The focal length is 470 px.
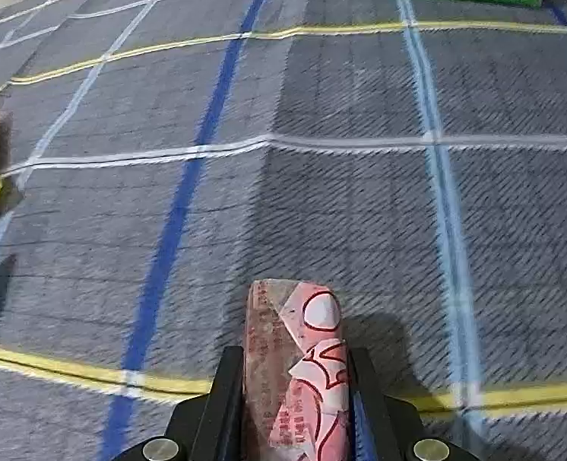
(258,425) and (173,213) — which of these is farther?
(173,213)

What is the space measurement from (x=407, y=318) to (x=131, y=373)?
0.293 feet

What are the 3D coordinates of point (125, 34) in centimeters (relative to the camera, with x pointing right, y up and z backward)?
(-12.3, 15.2, -32.7)

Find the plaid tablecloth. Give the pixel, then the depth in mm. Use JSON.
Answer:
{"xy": [558, 219], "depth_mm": 148}

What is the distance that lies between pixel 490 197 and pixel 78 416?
163mm

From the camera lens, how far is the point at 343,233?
0.16 metres

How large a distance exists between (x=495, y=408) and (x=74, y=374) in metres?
0.14

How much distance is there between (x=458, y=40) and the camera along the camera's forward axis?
0.23 metres

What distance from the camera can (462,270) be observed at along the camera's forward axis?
143 mm

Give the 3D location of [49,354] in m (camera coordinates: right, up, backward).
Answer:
(-0.086, -0.045, -0.152)

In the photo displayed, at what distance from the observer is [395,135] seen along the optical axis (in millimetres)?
191

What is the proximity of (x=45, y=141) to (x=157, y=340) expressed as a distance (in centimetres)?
16.6

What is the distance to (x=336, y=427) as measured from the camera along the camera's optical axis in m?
0.09

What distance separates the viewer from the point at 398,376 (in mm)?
126

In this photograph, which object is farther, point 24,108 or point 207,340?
point 24,108

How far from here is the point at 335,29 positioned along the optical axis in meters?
0.26

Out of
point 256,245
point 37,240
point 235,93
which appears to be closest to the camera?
point 256,245

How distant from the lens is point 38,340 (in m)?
0.16
